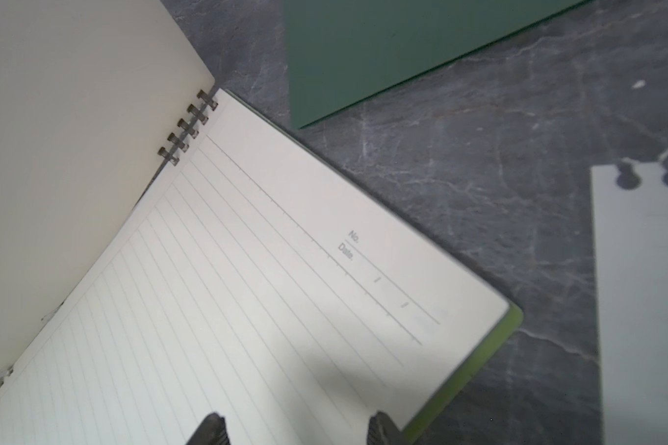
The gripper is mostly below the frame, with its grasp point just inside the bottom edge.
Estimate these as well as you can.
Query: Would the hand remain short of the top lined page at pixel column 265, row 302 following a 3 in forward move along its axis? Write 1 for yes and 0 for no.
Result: 0
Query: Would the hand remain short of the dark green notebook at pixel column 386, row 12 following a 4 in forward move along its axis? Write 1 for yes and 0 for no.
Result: 1
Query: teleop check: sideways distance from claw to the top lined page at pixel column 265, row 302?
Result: Left by 14 mm.
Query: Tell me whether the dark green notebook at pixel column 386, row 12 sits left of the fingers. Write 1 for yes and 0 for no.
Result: 0
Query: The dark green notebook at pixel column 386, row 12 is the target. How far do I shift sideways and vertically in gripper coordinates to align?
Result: Right by 42 mm; up by 109 mm.
